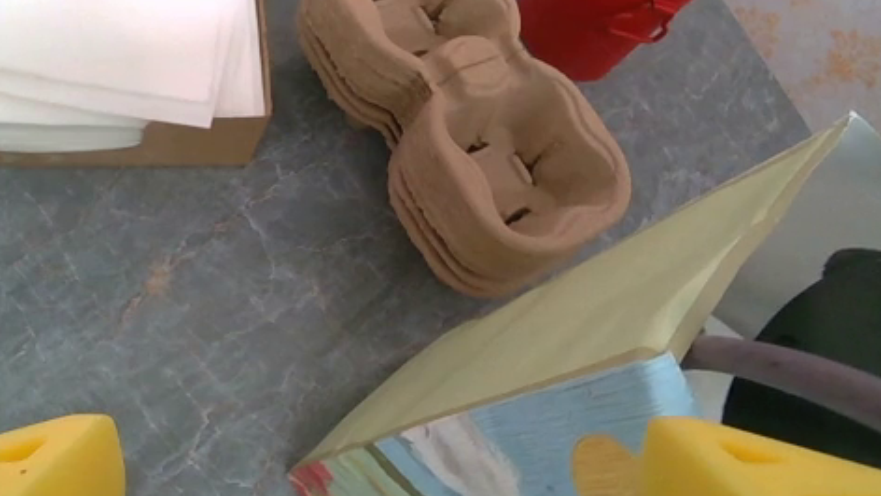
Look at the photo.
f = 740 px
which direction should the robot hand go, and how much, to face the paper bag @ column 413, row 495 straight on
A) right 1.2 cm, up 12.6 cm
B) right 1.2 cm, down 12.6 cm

B) right 1.2 cm, down 12.6 cm

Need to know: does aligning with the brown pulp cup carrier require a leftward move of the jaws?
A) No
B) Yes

A) No

